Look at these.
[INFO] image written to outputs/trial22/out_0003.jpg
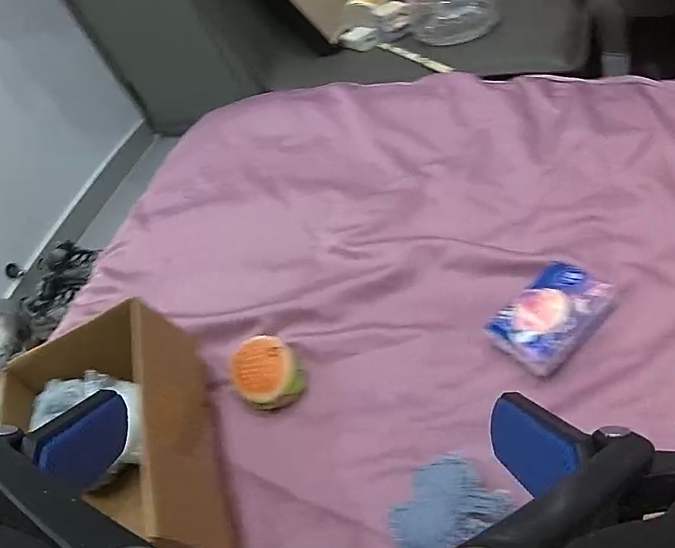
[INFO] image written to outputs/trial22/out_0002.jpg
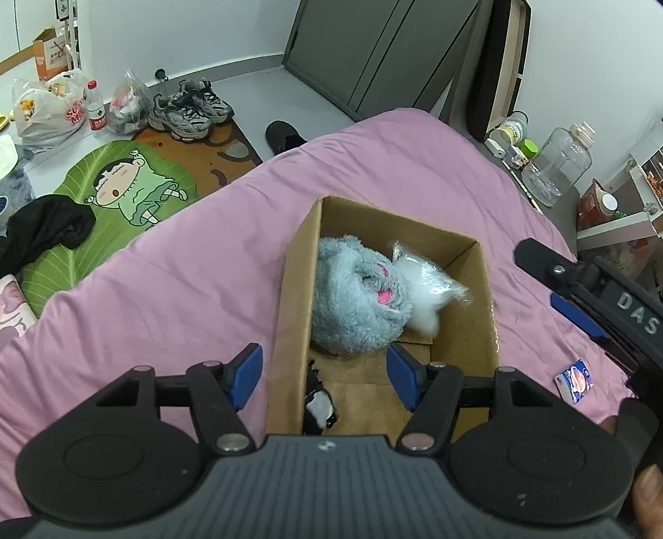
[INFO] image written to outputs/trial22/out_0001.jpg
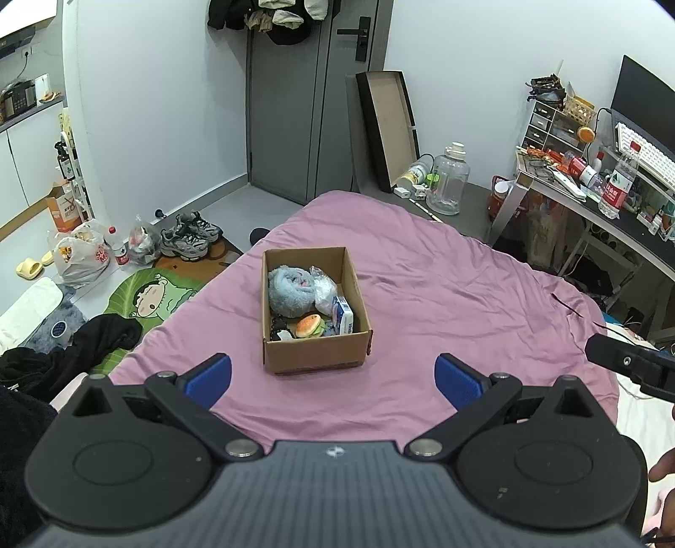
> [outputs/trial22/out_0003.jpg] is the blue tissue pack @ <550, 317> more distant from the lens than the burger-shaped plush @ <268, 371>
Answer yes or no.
No
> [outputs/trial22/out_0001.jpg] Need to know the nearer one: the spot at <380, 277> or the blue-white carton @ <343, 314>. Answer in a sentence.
Of the spot at <380, 277> and the blue-white carton @ <343, 314>, nearest the camera position is the blue-white carton @ <343, 314>.
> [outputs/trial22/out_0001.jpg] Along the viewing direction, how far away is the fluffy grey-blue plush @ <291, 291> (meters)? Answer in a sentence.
The fluffy grey-blue plush @ <291, 291> lies at roughly 0.498 m from the camera.
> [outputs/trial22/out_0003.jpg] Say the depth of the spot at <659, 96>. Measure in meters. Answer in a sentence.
The photo places the spot at <659, 96> at a depth of 0.417 m.
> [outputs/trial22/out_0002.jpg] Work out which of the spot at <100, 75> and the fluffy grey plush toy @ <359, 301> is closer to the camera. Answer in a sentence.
Of the spot at <100, 75> and the fluffy grey plush toy @ <359, 301>, the camera is closer to the fluffy grey plush toy @ <359, 301>.
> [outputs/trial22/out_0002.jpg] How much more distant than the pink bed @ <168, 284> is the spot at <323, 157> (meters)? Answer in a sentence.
Subtracting the depth of the pink bed @ <168, 284> from that of the spot at <323, 157> gives 0.128 m.
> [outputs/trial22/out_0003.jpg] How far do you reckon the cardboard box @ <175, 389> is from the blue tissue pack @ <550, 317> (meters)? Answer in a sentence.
Between the cardboard box @ <175, 389> and the blue tissue pack @ <550, 317>, the distance is 0.248 m.
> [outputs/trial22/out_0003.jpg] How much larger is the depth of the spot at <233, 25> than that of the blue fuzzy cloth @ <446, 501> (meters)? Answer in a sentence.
The additional distance from the camera to the spot at <233, 25>, beyond the blue fuzzy cloth @ <446, 501>, is 0.426 m.
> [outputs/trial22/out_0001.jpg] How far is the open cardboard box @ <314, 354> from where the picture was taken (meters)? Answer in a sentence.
The photo places the open cardboard box @ <314, 354> at a depth of 0.437 m.
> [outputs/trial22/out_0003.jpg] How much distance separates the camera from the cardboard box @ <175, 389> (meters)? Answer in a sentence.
The estimated depth of the cardboard box @ <175, 389> from the camera is 0.376 m.
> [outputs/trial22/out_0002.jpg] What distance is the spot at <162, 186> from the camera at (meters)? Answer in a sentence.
The spot at <162, 186> is at a depth of 0.784 m.
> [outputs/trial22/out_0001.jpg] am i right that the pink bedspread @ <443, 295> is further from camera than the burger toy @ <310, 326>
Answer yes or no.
Yes
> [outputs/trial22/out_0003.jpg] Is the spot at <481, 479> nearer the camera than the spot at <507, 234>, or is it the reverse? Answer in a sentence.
Of the spot at <481, 479> and the spot at <507, 234>, the shallower in depth is the spot at <481, 479>.
